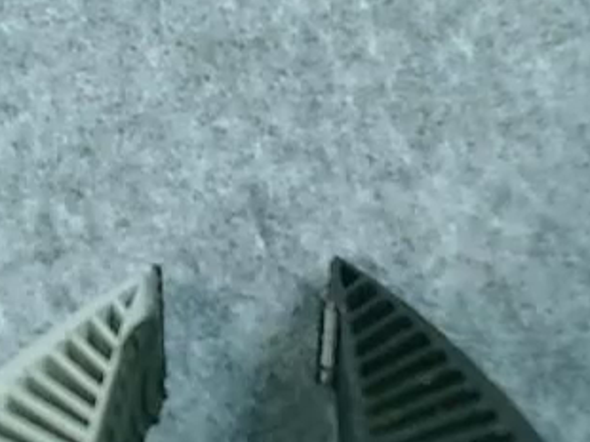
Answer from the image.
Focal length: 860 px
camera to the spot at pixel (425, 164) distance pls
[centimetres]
14.3cm
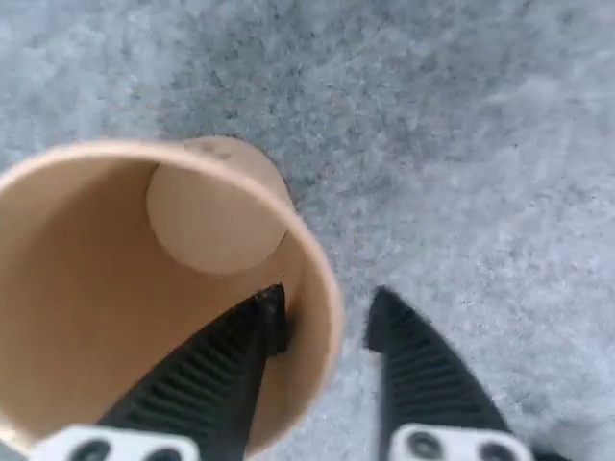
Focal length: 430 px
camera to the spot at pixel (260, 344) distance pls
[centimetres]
10.7cm
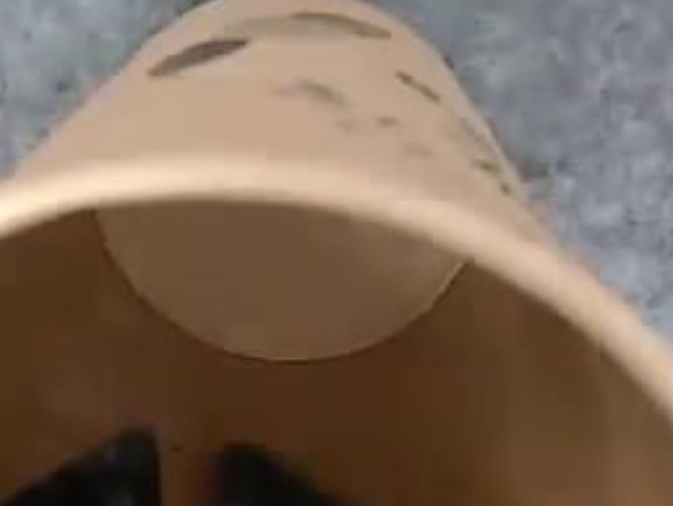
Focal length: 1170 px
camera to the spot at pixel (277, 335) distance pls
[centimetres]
16.7cm
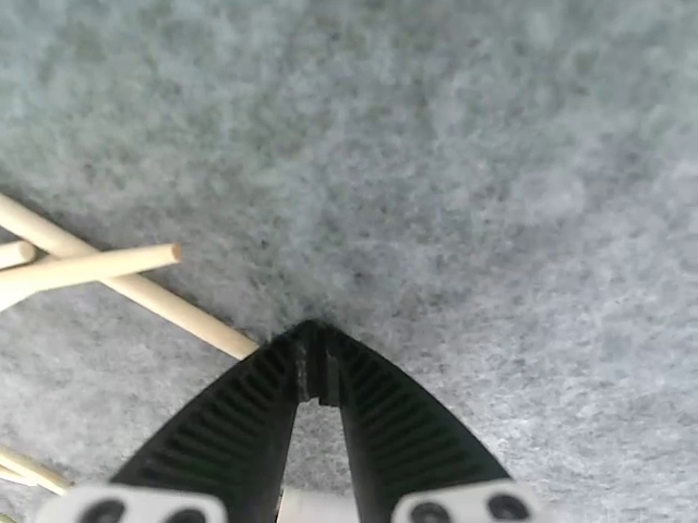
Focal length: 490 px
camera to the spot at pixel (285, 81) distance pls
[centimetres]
8.1cm
